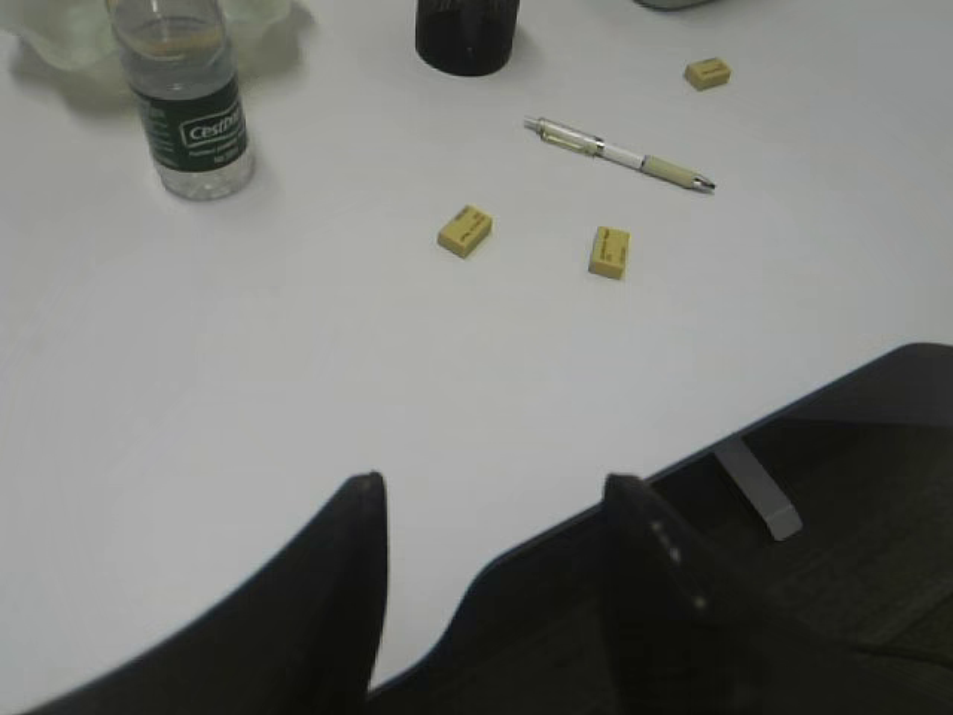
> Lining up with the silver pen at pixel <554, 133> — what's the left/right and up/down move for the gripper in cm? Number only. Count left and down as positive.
(-5.0, -1.8)
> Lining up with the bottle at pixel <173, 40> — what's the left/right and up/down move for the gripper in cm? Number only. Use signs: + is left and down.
(15.8, -7.8)
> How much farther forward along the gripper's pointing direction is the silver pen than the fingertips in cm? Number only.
44.1
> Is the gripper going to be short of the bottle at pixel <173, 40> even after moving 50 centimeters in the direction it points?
no
